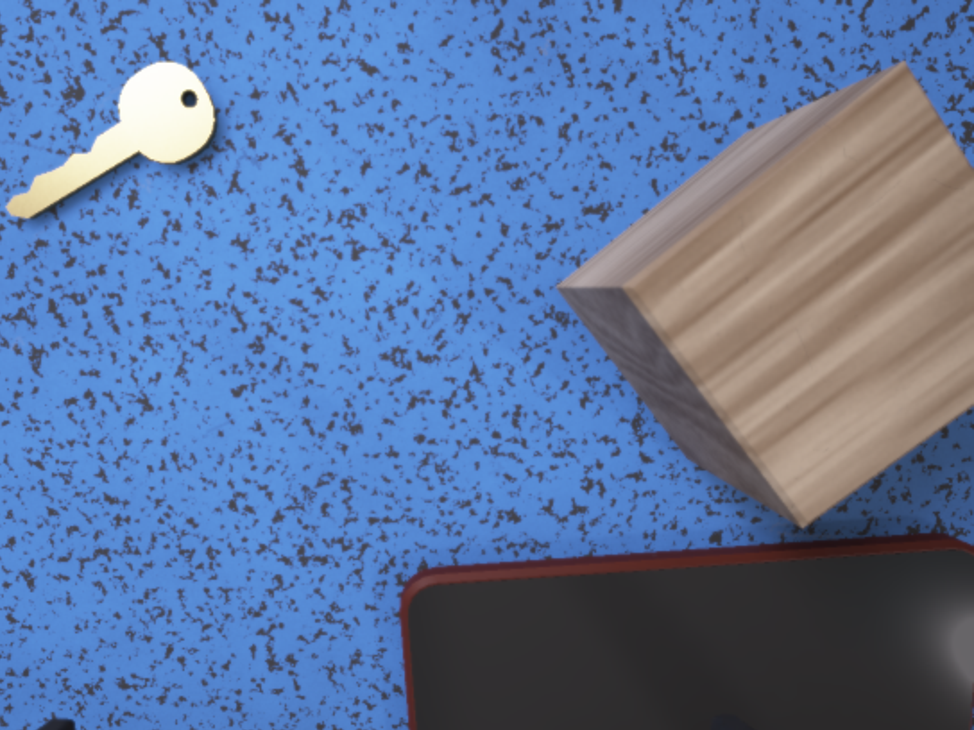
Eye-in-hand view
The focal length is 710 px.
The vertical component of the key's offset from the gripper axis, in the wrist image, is 10.8 cm up.
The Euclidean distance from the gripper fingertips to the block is 9.7 cm.
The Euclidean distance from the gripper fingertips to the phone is 9.2 cm.
